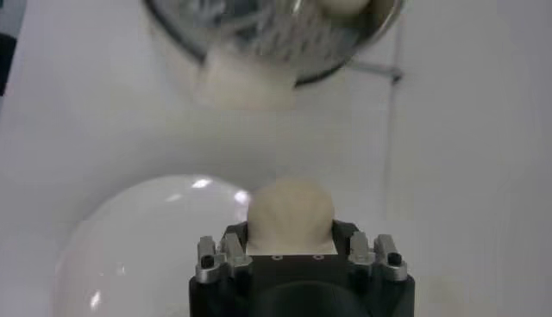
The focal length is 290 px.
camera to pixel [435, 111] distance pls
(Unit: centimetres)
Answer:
58.8 cm, roughly.
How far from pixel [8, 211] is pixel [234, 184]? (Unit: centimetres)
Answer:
The distance is about 28.5 cm.
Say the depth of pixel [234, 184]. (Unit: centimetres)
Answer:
The depth is 44.6 cm.
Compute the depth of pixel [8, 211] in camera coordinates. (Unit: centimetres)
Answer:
Somewhere near 35.1 cm.
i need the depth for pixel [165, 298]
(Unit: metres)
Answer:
The camera is 0.400 m from pixel [165, 298].
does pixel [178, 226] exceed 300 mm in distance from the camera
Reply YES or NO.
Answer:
YES
